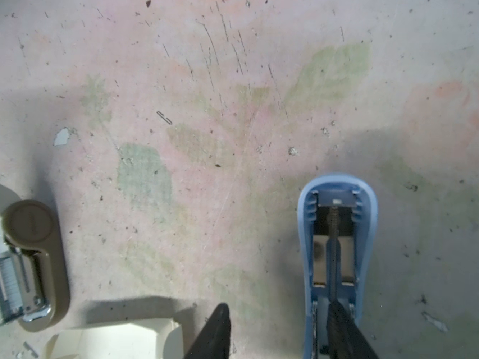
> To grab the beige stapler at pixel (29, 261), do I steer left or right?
Confirmed: left.
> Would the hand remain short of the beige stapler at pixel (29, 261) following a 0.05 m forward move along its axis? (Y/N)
N
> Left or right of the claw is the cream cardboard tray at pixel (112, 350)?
I'd say left.
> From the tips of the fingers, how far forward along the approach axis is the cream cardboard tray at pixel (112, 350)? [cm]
1.7 cm or so.
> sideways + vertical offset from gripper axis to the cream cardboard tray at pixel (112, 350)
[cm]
Move the gripper 8.8 cm left and 5.1 cm down.
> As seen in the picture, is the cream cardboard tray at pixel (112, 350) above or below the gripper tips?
In the picture, the cream cardboard tray at pixel (112, 350) is below the gripper tips.
